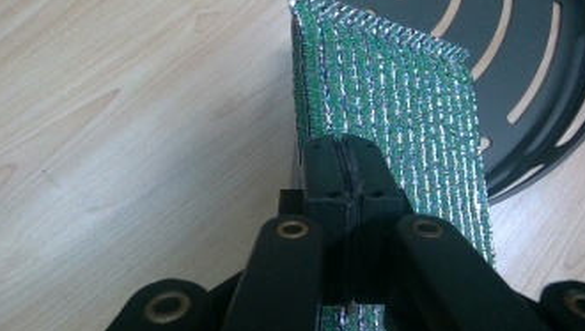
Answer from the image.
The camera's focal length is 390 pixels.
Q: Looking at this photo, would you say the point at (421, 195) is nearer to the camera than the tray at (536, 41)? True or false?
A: true
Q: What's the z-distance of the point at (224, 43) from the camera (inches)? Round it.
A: The depth is 10 inches.
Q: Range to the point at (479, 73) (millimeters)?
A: 270 millimeters, roughly.
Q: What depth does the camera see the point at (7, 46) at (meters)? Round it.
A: Close to 0.24 meters.
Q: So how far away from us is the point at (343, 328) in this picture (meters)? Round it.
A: 0.10 meters from the camera.
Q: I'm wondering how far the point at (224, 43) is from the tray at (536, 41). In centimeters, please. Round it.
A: Just about 23 centimeters.
